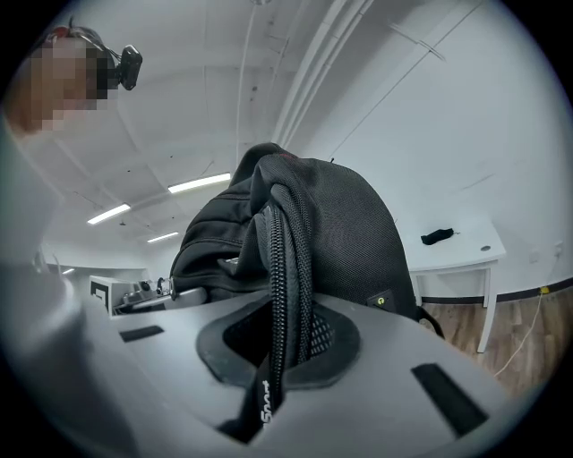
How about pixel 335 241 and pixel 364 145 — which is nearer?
pixel 335 241

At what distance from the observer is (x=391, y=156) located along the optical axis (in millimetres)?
1029

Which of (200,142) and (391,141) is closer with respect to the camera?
(391,141)

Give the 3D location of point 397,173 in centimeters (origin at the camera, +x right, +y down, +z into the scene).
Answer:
(106.8, -51.1, 103.0)

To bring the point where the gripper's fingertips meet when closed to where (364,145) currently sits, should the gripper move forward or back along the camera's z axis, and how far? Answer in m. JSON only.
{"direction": "forward", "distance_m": 1.130}

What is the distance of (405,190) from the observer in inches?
40.10

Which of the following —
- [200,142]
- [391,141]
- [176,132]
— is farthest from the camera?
[200,142]

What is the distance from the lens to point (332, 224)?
114mm

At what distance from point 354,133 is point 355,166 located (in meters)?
0.394

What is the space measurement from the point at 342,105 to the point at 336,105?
109mm

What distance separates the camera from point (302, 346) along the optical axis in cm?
8.2

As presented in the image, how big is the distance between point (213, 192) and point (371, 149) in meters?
3.953

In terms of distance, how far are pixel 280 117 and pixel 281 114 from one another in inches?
1.75

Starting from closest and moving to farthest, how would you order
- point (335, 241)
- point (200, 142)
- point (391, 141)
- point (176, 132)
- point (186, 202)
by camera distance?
point (335, 241)
point (391, 141)
point (176, 132)
point (200, 142)
point (186, 202)

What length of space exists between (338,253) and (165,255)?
6.471 metres

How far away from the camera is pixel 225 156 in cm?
272.4

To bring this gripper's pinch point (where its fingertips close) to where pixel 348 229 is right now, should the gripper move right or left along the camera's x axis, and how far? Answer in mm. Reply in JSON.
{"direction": "right", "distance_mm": 62}

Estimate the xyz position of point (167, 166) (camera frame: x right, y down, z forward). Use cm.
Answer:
(-255.7, -128.4, 221.4)

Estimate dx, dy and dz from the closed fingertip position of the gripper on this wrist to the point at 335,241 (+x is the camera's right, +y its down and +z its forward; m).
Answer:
(0.048, -0.040, 0.002)

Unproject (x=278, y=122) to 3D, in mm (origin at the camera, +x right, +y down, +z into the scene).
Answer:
(-103, -1397, 1545)

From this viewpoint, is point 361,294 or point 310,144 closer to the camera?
point 361,294

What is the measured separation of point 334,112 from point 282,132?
2.542 feet

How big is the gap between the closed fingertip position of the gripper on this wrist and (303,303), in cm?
2.7

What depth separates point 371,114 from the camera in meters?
1.023

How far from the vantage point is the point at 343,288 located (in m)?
0.101

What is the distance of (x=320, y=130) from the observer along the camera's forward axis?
170.5 centimetres

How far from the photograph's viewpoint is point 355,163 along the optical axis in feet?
4.657
